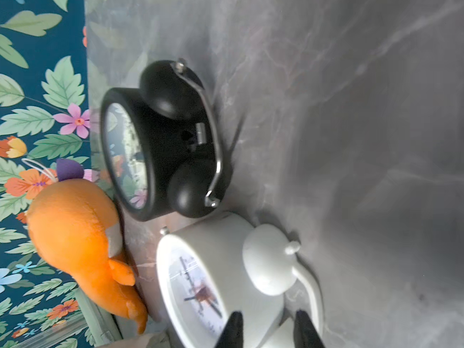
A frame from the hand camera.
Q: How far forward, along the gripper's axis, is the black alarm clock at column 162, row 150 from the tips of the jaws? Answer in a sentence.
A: In the pointing direction, the distance still to close between the jaws and the black alarm clock at column 162, row 150 is 5.8 centimeters.
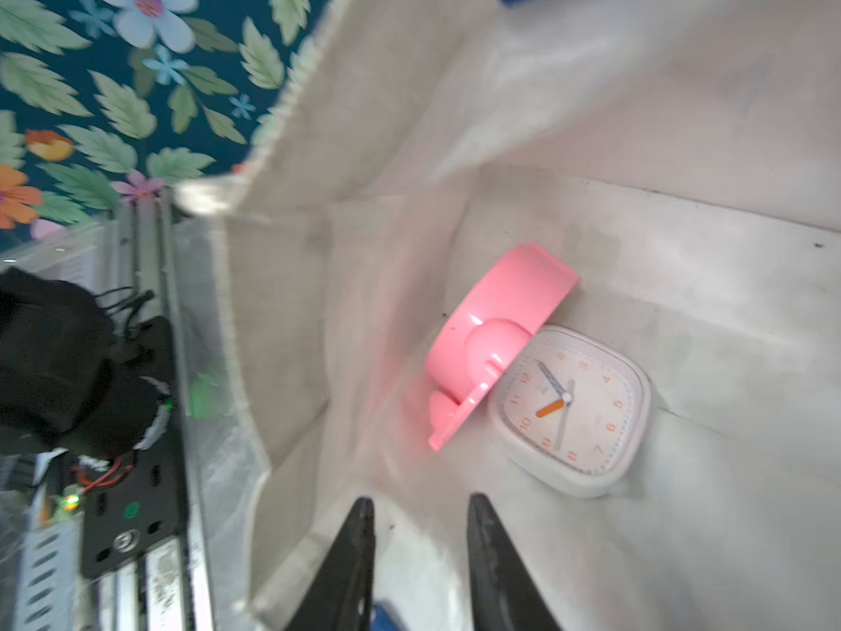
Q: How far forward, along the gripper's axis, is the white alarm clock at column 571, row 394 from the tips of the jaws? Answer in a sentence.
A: In the pointing direction, the distance still to close between the jaws and the white alarm clock at column 571, row 394 is 13.3 centimeters.
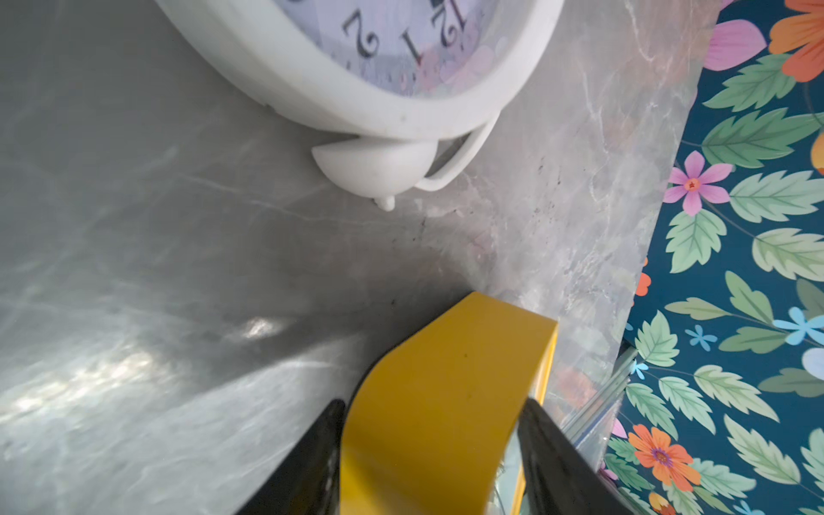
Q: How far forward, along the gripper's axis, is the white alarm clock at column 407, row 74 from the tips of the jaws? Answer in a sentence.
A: In the pointing direction, the distance still to close between the jaws and the white alarm clock at column 407, row 74 is 1.1 centimeters.
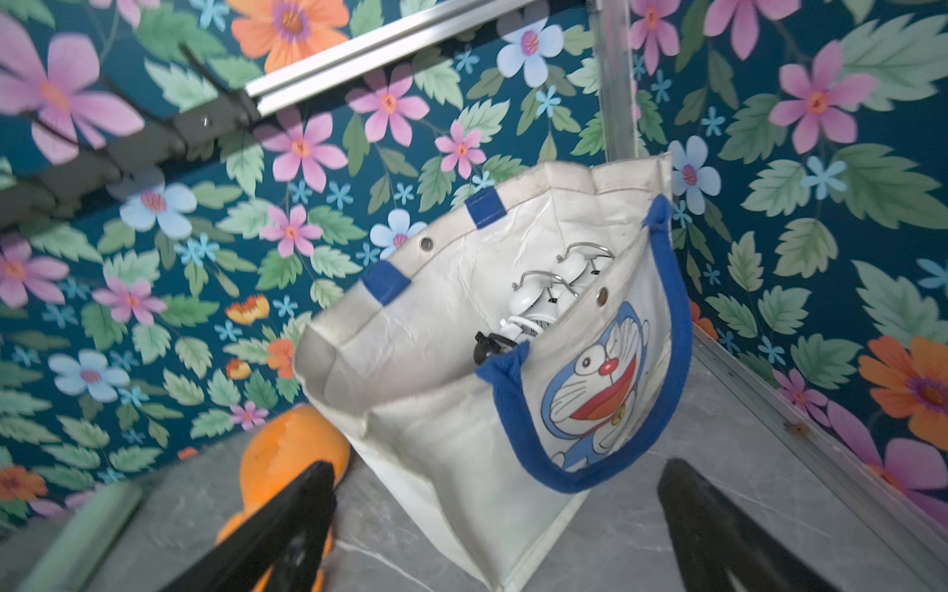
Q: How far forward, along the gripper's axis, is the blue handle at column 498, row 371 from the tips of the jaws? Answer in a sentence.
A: In the pointing direction, the distance still to close between the jaws and the blue handle at column 498, row 371 is 7.2 centimeters.
